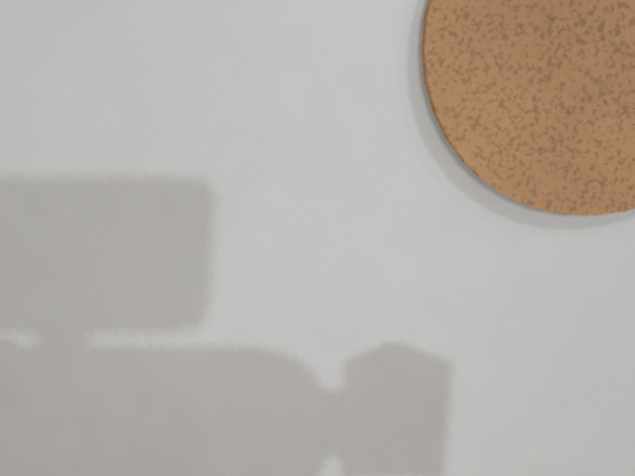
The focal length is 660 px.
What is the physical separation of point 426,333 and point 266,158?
7.1 centimetres

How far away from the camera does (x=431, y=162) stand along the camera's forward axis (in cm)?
18.7

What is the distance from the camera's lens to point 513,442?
0.695 ft

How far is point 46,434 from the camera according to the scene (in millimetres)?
206

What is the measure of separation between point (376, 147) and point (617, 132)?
0.213ft

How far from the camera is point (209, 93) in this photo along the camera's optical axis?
180mm

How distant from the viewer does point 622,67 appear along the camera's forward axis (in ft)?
0.585

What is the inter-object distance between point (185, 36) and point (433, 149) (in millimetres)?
74

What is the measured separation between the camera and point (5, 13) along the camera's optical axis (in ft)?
0.566

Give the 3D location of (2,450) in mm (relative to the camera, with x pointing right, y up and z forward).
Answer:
(-101, -68, 207)

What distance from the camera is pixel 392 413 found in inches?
8.18

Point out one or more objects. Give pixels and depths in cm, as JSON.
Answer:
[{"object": "coaster", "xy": [603, 66], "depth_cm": 17.8}]

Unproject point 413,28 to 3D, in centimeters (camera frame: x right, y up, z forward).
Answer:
(2.6, 5.6, 17.8)

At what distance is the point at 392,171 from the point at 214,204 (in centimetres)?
5.1

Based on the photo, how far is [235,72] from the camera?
179 millimetres
